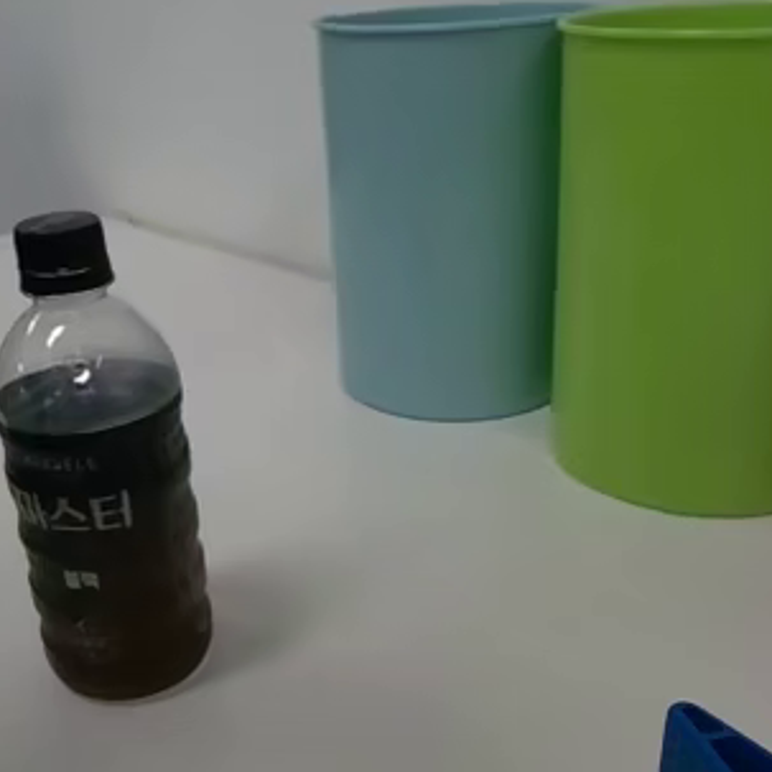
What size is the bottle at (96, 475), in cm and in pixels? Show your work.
True size ≈ 18.2 cm
Edges: (62, 215), (126, 695)
Apparent size = √((126 − 62)² + (695 − 215)²) = 484 px
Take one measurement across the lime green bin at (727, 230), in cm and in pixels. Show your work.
True size ≈ 26.6 cm
Edges: (723, 514), (735, 4)
Apparent size = √((735 − 723)² + (514 − 4)²) = 510 px
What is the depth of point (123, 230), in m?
1.08
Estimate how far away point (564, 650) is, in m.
0.41
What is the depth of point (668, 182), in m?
0.43
